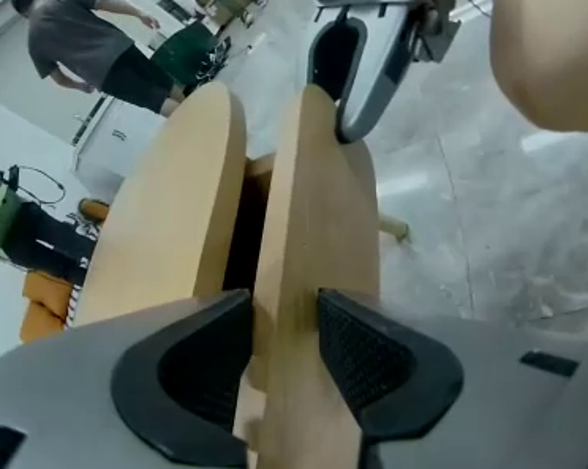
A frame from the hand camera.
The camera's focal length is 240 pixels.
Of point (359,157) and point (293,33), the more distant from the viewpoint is point (293,33).
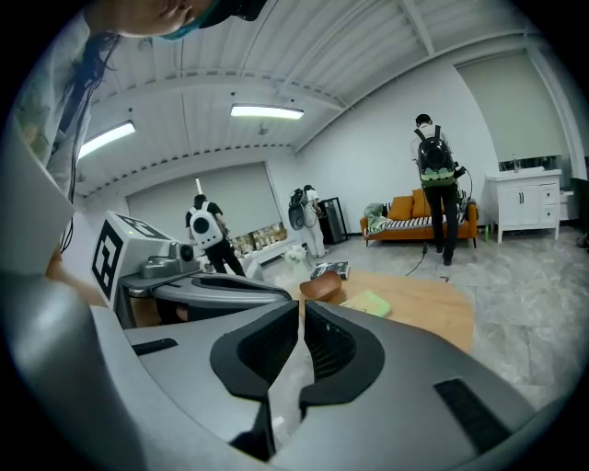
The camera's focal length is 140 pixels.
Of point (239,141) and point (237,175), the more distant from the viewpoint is point (237,175).
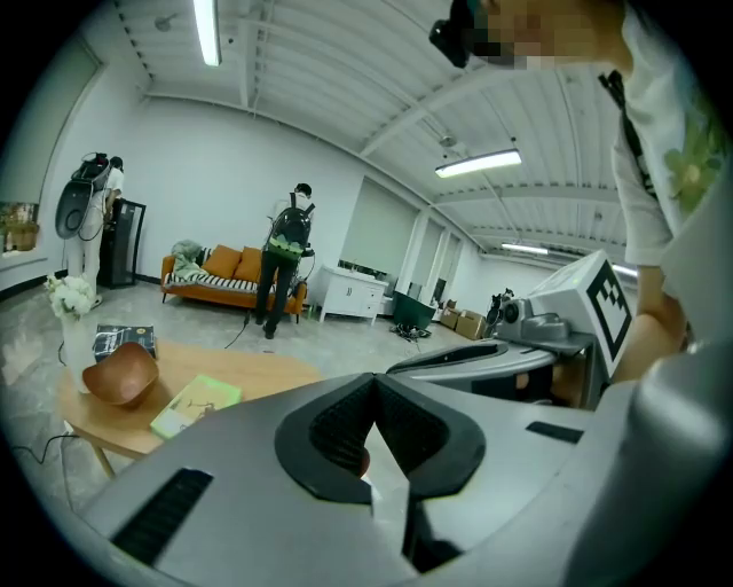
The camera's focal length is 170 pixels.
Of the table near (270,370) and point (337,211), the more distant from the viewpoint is point (337,211).
